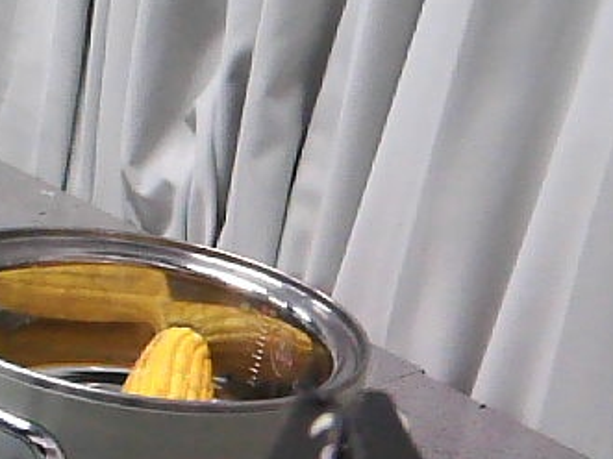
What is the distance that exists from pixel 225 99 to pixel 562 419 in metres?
0.505

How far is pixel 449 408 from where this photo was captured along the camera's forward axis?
0.783 metres

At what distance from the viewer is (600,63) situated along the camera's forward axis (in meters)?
0.722

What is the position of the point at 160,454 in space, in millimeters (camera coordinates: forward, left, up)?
(375, 59, -91)

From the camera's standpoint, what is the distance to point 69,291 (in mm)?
566

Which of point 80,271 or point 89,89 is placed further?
point 89,89

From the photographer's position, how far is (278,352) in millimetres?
558

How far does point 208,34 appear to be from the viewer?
1.081 metres

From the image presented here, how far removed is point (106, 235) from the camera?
0.585 metres

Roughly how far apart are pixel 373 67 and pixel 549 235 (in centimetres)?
24.3

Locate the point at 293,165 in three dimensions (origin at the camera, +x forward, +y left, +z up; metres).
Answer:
(0.974, 0.014, 0.069)

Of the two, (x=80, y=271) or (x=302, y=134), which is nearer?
(x=80, y=271)

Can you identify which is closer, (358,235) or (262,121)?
(358,235)

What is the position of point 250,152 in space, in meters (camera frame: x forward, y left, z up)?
(0.975, 0.060, 0.083)

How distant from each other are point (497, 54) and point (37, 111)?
0.680m

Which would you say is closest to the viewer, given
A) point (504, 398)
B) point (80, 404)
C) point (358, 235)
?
point (80, 404)

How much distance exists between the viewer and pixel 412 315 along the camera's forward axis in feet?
2.832

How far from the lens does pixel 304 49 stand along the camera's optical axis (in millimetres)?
950

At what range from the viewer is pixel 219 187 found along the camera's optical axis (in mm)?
1038

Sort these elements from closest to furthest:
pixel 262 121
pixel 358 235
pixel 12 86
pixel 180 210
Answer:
pixel 358 235 < pixel 262 121 < pixel 180 210 < pixel 12 86

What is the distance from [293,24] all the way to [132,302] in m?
0.447

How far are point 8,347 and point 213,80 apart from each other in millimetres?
568

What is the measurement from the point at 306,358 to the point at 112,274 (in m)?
0.137
